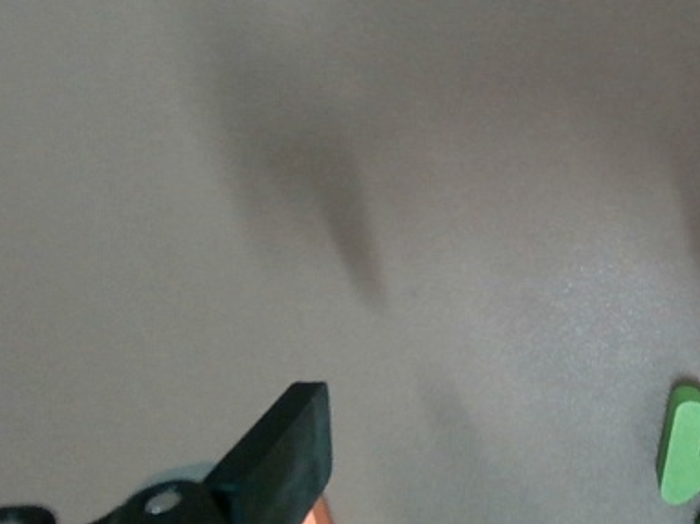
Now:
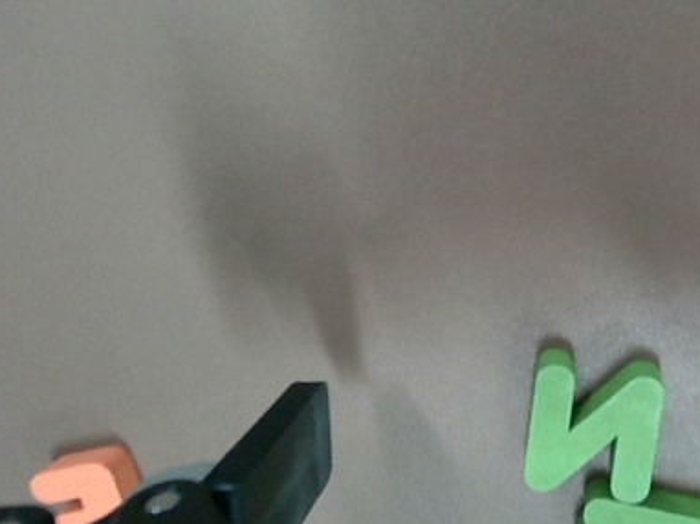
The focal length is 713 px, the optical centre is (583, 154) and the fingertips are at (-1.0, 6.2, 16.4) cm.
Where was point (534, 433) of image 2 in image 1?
[671, 460]
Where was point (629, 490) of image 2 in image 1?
out of view
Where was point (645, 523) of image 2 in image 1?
out of view
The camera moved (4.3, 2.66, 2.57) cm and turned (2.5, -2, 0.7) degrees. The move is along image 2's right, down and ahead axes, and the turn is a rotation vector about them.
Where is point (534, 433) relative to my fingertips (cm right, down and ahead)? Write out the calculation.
In image 1: (671, 460)
Lens distortion: small
Corrected for the turn = (671, 460) rotated by (-2.5, 2, -0.7) degrees = (702, 498)
Shift in x = 702 - 534 = 168 px
Pixels from centre = 702 - 583 = 119 px
Depth = (focal length · move right - pixels from centre · move ahead) / shift = (713 · 4.3 - 119 · 2.57) / 168 = (3065.9 - 305.83) / 168 = 2760.07 / 168 = 16.4 cm
Right of the camera = (x - centre x) · depth / focal length = (534 - 583) · 16.4 / 713 = -1.1 cm
Down from the camera = (y - centre y) · depth / focal length = (433 - 154) · 16.4 / 713 = 6.4 cm
Offset = (right, down, depth) - fingertips = (-1.1, 6.4, 16.4) - (-1.0, 6.2, 16.4) = (-0.1, 0.2, 0.0) cm
Would closing now pinch that exact spot? yes
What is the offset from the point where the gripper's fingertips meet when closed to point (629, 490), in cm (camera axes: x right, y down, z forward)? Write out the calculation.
In image 1: out of view, so can't triangulate
Depth by eye ≈ 16.4 cm
Right of the camera = (x - centre x) · depth / focal length = (629 - 583) · 16.4 / 713 = 1.1 cm
Down from the camera = (y - centre y) · depth / focal length = (490 - 154) · 16.4 / 713 = 7.7 cm
Offset = (right, down, depth) - fingertips = (1.1, 7.7, 16.4) - (-1.0, 6.2, 16.4) = (2.1, 1.5, 0.0) cm
Would closing now pinch that exact spot? maybe
